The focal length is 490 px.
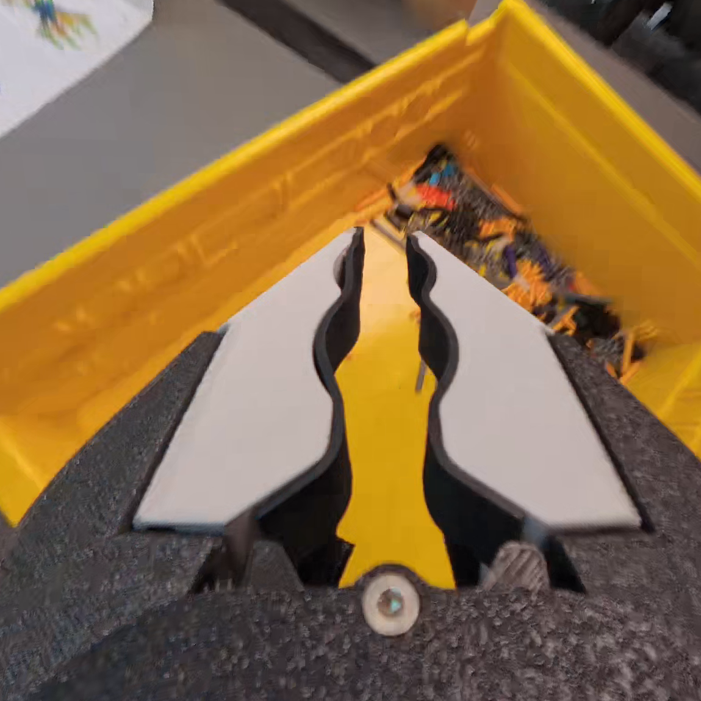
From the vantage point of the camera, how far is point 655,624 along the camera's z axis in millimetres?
56

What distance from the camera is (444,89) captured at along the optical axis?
23.4 centimetres

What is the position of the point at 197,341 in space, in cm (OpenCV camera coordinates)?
(-2.9, -0.3, 9.8)

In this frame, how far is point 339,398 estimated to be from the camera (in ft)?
0.278

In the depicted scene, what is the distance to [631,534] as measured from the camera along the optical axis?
0.209 feet

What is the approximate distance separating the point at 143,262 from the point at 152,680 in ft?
0.499

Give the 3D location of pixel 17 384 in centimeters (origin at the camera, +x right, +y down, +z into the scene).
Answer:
(-11.6, 0.9, 18.7)

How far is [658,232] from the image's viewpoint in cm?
23.2

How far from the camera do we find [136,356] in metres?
0.235

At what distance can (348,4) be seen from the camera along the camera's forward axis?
0.314 m

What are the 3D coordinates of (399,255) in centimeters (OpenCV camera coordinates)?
(2.9, -5.8, 28.0)

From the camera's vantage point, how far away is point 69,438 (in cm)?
22.9

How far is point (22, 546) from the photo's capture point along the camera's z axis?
0.068 meters
